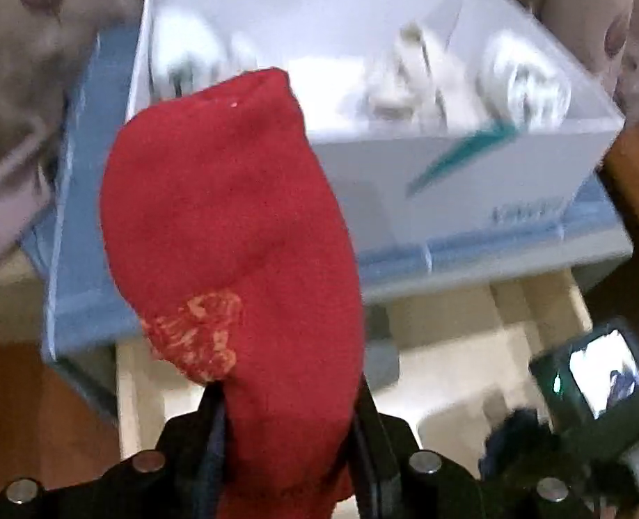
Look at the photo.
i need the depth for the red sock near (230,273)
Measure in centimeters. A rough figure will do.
9cm
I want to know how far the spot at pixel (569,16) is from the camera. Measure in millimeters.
357mm
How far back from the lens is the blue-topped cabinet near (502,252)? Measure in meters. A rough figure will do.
0.30m
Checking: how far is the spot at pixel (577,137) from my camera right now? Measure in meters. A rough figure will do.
0.22m
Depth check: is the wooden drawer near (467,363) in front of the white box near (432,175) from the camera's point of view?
nope
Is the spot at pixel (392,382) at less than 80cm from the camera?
yep
